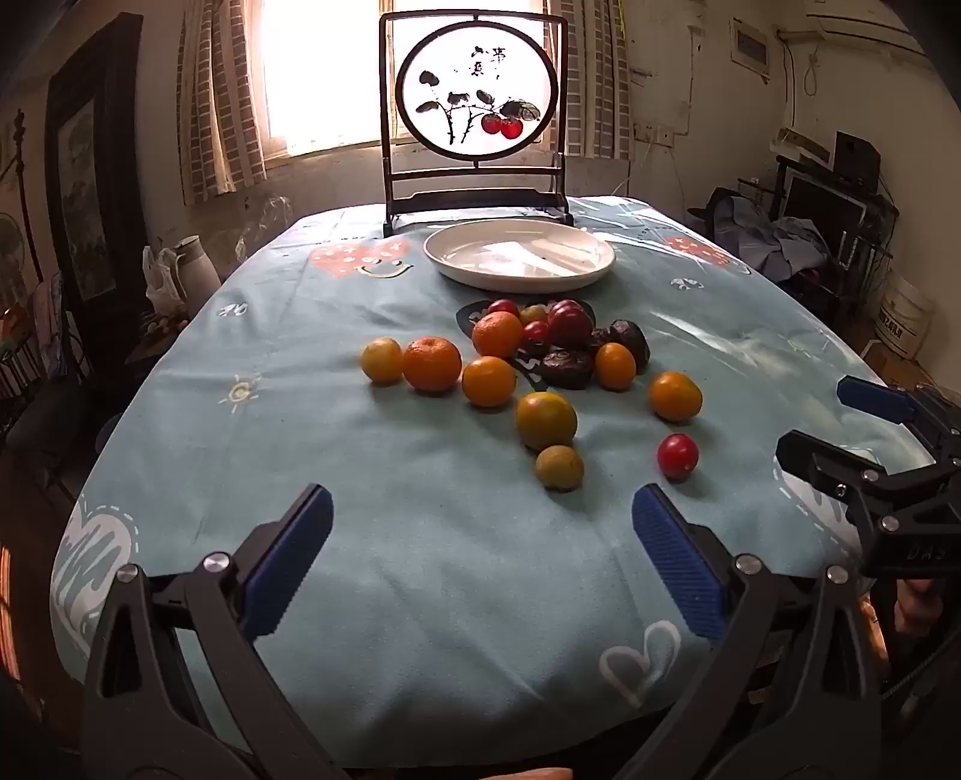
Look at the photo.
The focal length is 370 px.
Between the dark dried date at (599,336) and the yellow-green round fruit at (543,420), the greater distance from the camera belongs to the dark dried date.
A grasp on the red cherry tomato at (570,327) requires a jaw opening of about 4 centimetres.
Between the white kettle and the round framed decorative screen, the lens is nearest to the round framed decorative screen.
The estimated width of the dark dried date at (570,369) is 4 centimetres.
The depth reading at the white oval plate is 50 centimetres.
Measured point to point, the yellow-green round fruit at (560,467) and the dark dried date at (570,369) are 10 centimetres apart.
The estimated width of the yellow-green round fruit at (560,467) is 3 centimetres.
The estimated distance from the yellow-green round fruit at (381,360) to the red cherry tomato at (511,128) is 56 centimetres.
